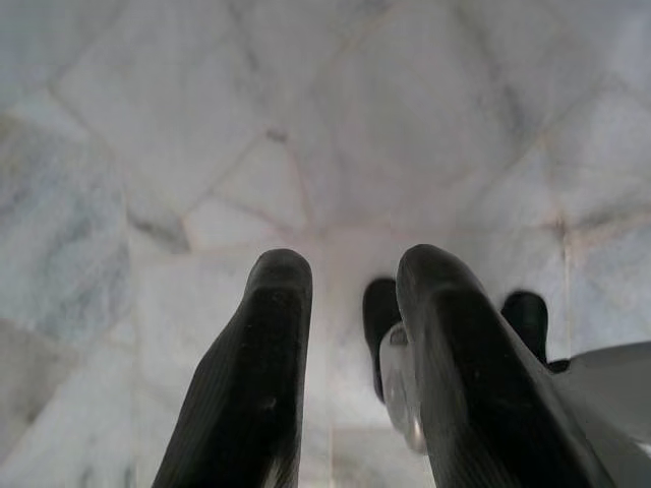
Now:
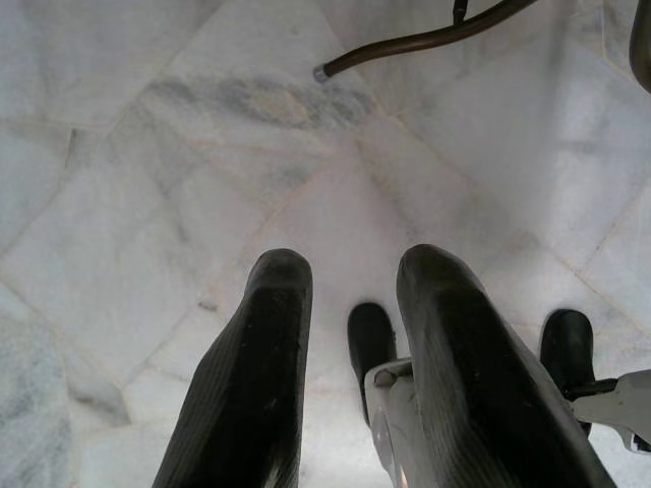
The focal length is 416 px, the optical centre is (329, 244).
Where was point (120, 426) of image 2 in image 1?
[179, 254]
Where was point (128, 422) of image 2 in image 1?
[188, 250]
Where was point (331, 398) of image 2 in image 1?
[399, 233]
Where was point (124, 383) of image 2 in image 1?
[185, 211]
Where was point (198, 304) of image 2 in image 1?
[267, 133]
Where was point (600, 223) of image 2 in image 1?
out of view
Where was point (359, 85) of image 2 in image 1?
out of view
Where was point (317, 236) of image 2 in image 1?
[395, 68]
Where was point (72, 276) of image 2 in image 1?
[134, 99]
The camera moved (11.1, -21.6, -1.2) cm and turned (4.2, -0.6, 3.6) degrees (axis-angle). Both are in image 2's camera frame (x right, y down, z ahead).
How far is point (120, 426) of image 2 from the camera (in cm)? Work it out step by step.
Same point in image 1: (179, 254)
Lens distortion: small
Corrected for the turn = (179, 254) rotated by (-4.2, 0.6, -3.6) degrees = (185, 294)
Parallax in y = 294 - 426 = -132 px
Pixels from centre = 294 - 244 = 50 px
Depth = (focal length × move down - pixels from centre × move ahead) / parallax = (416 × (-21.6) - 50 × (-1.2)) / (-132) = (-8985.6 - (-60)) / (-132) = -8925.6 / (-132) = 67.6 cm
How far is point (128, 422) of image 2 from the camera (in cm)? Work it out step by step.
Same point in image 1: (188, 250)
Lens distortion: small
Corrected for the turn = (188, 250) rotated by (-4.2, 0.6, -3.6) degrees = (194, 289)
Parallax in y = 289 - 422 = -133 px
Pixels from centre = 289 - 244 = 45 px
Depth = (focal length × move down - pixels from centre × move ahead) / parallax = (416 × (-21.6) - 45 × (-1.2)) / (-133) = (-8985.6 - (-54)) / (-133) = -8931.6 / (-133) = 67.2 cm
